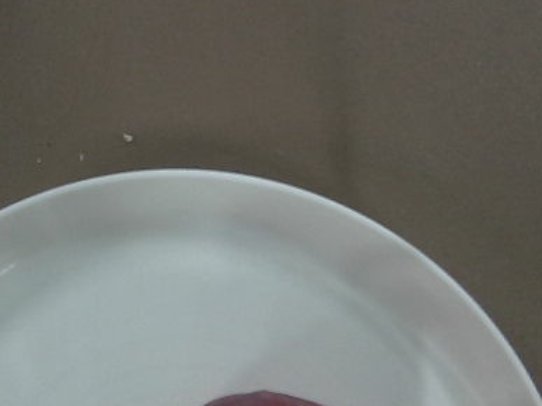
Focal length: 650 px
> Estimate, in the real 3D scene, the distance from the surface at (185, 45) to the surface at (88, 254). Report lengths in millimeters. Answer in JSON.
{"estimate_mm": 61}
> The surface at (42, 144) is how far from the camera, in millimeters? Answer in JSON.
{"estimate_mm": 170}
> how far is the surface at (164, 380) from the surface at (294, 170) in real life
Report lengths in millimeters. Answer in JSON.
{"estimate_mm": 63}
